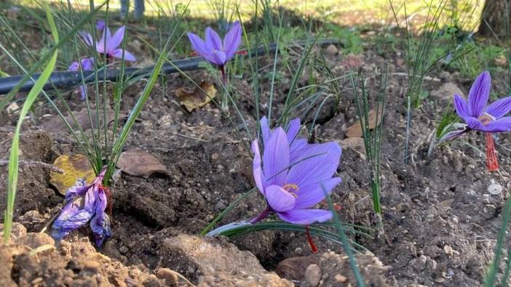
How broad is the purple petal at x=276, y=158? Use inches.
0.6 inches

How broad is the crocus with red threads at x=294, y=176?
a) 3.3 inches
b) 5.2 inches
c) 2.2 inches
c

Find the distance between the purple petal at x=276, y=158 and the small rock at x=295, y=267.
a) 7.5 inches
b) 4.6 inches
c) 12.2 inches
d) 2.8 inches
d

